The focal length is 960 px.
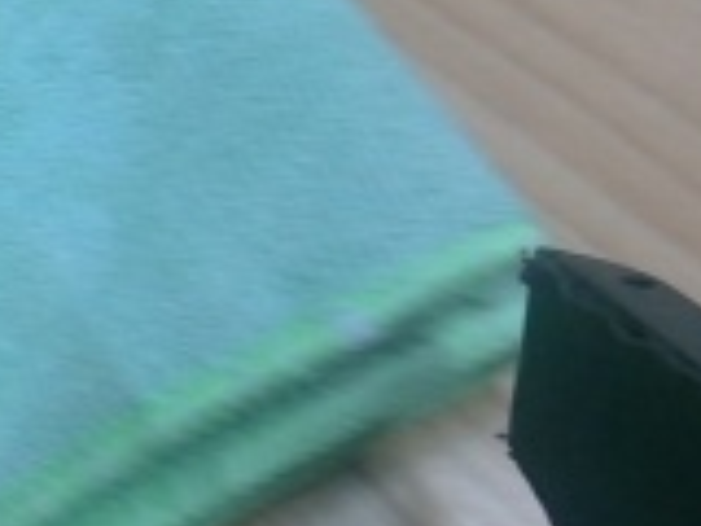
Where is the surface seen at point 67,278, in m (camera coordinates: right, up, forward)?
(-0.040, -0.002, 0.130)

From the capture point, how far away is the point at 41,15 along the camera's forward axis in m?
0.150

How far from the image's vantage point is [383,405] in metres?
0.133

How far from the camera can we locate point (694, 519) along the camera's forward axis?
3.14 inches

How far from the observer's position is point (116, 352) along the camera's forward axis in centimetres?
12.7

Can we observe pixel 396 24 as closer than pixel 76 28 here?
No

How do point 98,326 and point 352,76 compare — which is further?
point 352,76

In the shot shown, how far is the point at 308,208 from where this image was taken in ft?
0.457

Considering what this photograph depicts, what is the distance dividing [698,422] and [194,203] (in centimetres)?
7.4

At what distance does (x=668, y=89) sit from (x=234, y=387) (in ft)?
0.315

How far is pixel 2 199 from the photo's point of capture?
0.130m

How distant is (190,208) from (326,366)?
0.029 m

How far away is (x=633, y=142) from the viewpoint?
0.169m

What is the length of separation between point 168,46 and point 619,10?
3.28 inches

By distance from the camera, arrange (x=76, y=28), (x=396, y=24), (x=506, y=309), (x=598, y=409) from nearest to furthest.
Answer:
(x=598, y=409) < (x=506, y=309) < (x=76, y=28) < (x=396, y=24)

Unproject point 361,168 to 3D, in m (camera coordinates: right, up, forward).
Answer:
(0.001, 0.014, 0.143)

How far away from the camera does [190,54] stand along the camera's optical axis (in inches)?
5.74

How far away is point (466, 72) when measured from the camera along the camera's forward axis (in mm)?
172

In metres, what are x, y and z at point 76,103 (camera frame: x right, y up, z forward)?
(-0.042, 0.025, 0.141)

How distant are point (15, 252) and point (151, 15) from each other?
0.158ft

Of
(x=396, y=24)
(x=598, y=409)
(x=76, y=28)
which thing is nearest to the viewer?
(x=598, y=409)

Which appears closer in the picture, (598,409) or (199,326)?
(598,409)
